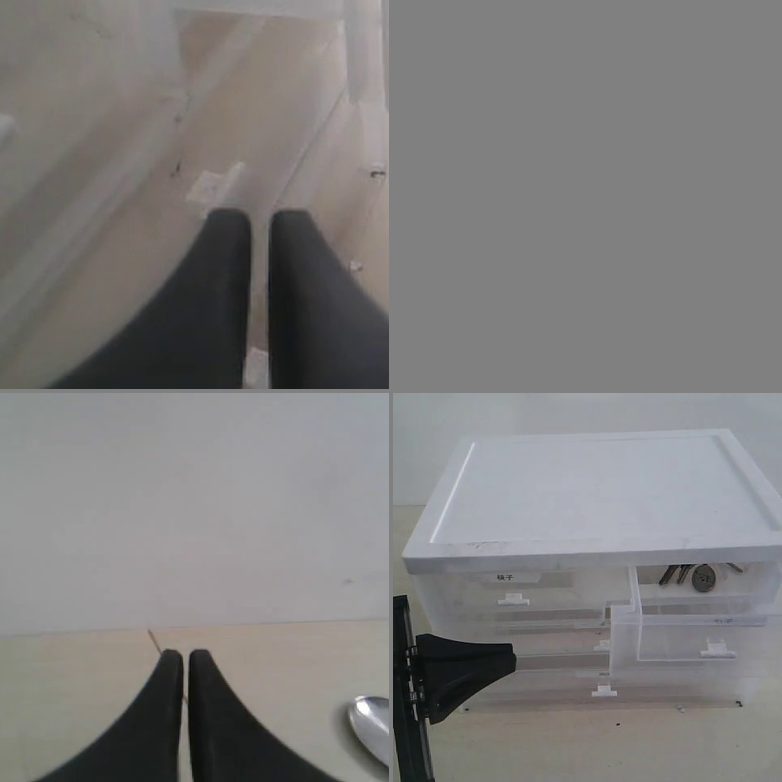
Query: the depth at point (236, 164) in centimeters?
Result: 40.7
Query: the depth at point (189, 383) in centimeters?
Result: 7.3
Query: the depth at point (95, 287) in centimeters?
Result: 35.2
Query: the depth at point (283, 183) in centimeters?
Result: 38.8
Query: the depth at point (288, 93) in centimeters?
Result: 45.7
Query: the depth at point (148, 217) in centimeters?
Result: 38.3
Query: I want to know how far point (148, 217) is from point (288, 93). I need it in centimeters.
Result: 12.6
